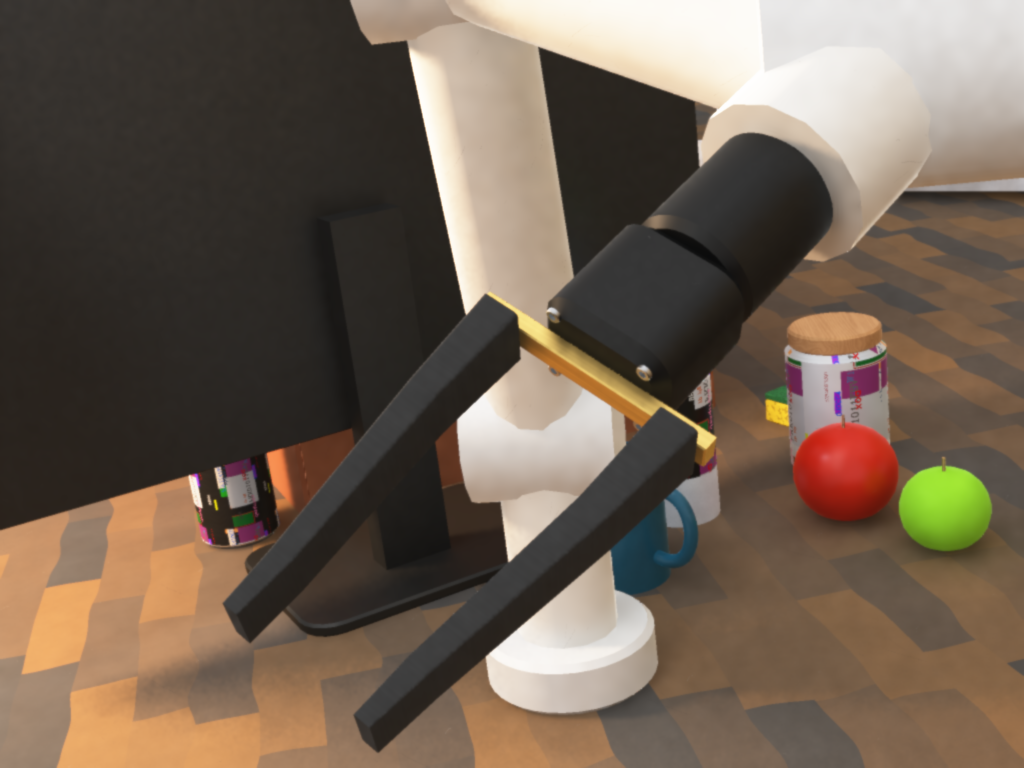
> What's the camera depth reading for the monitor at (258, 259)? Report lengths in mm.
956
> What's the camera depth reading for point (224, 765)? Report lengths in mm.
824
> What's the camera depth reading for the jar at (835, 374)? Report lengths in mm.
1076
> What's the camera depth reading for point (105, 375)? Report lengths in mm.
922
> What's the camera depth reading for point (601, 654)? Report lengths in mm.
826
